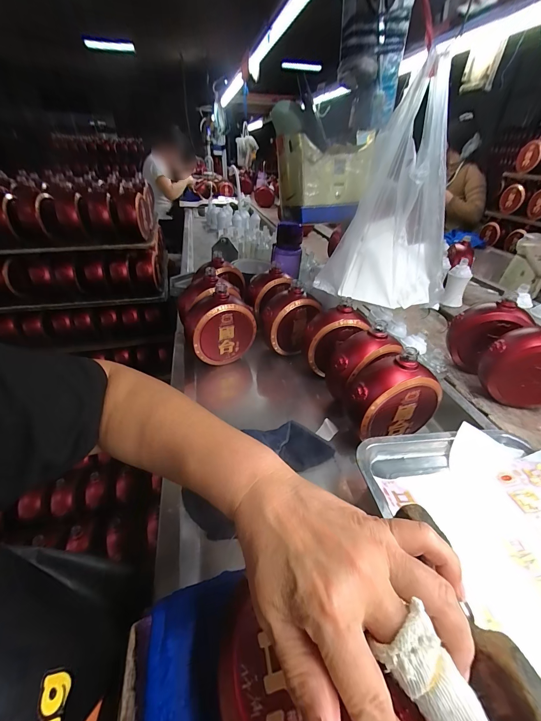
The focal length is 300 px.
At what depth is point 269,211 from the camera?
2.16 meters

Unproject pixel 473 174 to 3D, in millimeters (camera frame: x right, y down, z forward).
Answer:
(1200, -1098, 1779)

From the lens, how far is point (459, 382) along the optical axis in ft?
1.88

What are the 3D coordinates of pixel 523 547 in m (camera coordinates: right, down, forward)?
(0.255, 0.189, 0.304)

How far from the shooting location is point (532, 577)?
0.926ft

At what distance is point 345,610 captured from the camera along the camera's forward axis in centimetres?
14.2

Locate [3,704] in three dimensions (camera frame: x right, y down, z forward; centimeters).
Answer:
(-13.6, 17.5, 15.3)

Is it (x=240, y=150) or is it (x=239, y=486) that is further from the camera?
(x=240, y=150)

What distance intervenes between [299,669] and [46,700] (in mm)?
152

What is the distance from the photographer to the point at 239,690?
0.17m

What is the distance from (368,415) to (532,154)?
202.0cm

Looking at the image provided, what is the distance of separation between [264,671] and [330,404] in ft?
1.27

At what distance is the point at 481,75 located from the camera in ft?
3.59

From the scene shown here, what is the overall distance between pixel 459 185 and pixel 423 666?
90.90 inches

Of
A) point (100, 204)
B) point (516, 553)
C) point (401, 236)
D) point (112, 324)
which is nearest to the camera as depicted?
point (516, 553)

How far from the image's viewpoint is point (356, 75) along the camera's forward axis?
1.647ft

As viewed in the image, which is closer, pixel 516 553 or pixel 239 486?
pixel 239 486

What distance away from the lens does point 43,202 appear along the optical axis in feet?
2.84

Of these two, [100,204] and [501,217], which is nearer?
[100,204]

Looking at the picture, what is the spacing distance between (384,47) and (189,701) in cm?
81.2

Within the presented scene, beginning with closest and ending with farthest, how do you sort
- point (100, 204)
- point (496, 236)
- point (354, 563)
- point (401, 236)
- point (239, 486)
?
point (354, 563), point (239, 486), point (401, 236), point (100, 204), point (496, 236)

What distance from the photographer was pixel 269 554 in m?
0.17

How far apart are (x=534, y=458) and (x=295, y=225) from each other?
0.62m
